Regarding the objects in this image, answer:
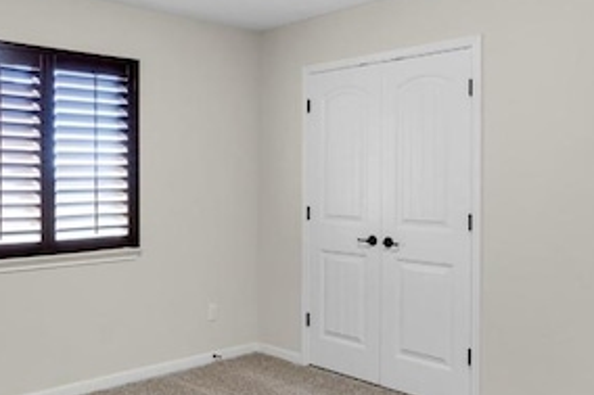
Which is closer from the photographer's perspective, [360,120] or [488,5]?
[488,5]

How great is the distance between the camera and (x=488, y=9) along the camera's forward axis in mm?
3679

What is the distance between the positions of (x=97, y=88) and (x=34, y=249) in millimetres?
1061

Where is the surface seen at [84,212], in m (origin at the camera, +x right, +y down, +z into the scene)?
(-1.31, 0.09, 3.98)

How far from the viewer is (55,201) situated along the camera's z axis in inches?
150

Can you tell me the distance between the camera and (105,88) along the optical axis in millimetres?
4082

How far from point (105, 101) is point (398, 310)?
225 centimetres

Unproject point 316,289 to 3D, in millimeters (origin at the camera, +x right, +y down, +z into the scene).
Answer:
(128, 648, 4650)

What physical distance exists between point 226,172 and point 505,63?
208 centimetres

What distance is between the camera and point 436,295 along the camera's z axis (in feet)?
13.0

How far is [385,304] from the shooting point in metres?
4.24

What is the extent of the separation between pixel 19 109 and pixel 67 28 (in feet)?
1.98

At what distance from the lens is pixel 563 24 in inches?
133

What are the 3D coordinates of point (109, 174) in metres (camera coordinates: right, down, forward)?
(-1.19, -0.14, 4.10)

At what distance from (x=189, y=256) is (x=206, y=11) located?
5.48ft

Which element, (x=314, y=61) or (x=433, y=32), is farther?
(x=314, y=61)

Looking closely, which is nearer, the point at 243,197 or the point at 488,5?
the point at 488,5

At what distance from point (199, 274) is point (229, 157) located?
0.88 metres

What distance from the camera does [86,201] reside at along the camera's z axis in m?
3.99

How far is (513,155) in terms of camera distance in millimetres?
3593

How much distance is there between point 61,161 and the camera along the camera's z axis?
383 cm
